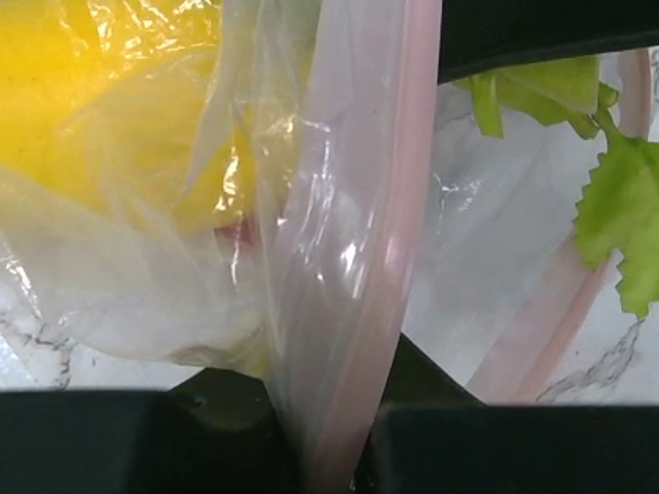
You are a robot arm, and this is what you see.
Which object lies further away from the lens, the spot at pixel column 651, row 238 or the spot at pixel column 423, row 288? the spot at pixel column 423, row 288
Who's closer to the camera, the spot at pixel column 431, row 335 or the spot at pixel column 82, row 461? the spot at pixel column 82, row 461
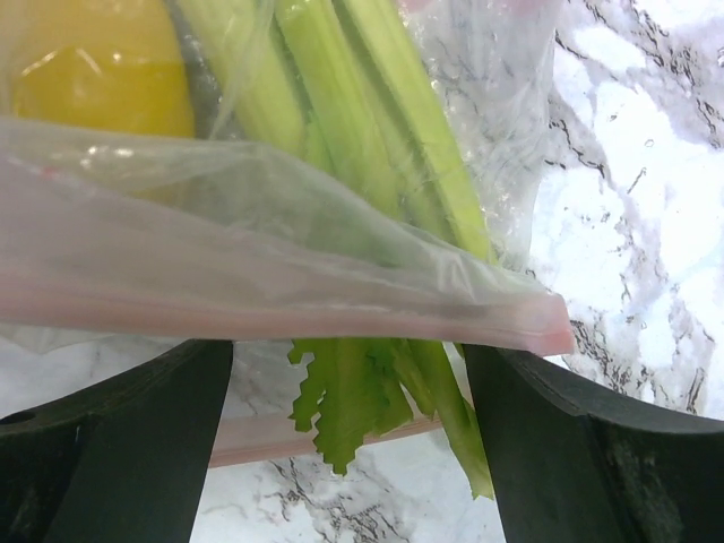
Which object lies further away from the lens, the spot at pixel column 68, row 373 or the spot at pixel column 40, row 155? the spot at pixel column 68, row 373
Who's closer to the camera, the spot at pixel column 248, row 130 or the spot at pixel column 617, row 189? the spot at pixel column 248, row 130
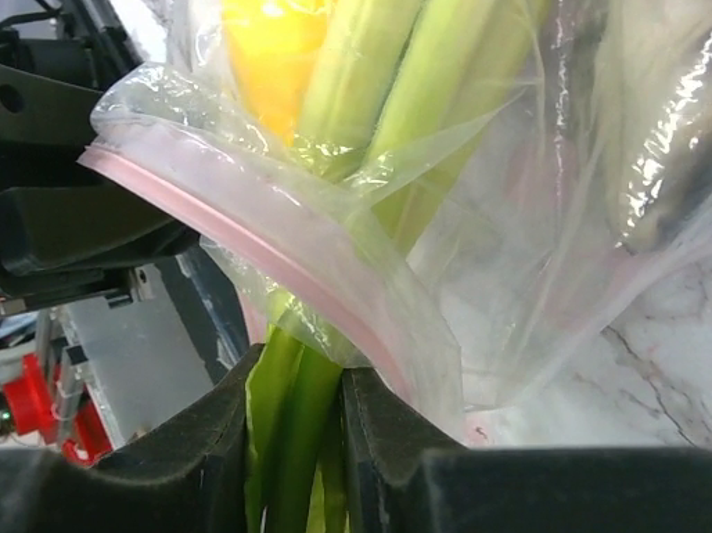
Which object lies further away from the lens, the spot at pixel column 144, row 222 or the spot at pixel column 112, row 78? the spot at pixel column 112, row 78
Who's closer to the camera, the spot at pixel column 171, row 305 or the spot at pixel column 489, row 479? the spot at pixel column 489, row 479
